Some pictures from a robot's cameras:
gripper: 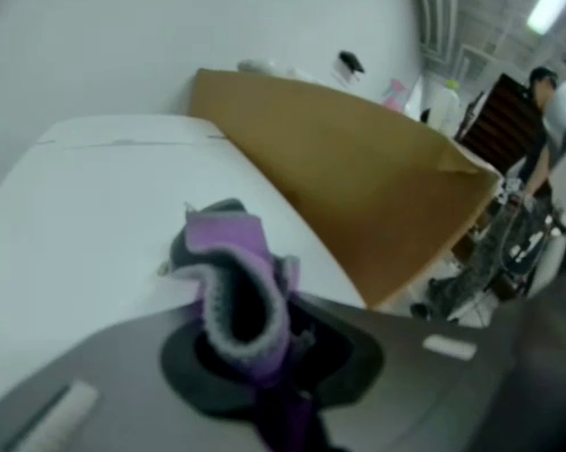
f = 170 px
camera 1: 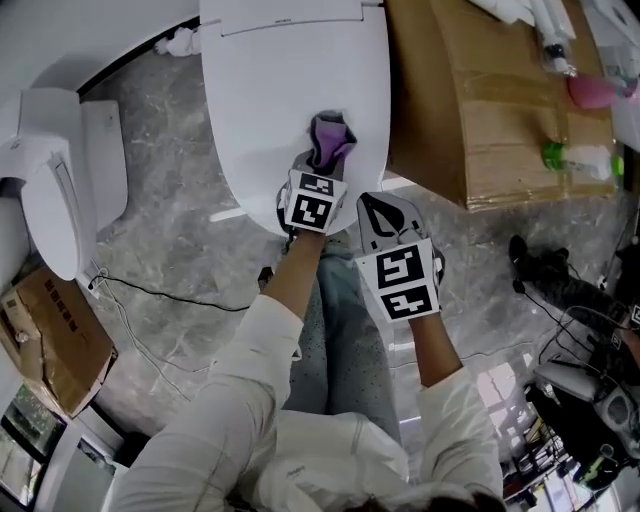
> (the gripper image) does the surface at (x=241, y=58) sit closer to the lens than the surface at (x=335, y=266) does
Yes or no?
no
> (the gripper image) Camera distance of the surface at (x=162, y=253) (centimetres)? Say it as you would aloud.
twelve centimetres
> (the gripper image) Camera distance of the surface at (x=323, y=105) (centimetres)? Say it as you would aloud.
twenty-two centimetres
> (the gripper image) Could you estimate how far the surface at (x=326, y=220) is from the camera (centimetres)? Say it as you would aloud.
twenty-six centimetres
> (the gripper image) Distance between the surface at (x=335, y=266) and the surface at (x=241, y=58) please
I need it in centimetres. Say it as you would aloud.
seventy-nine centimetres
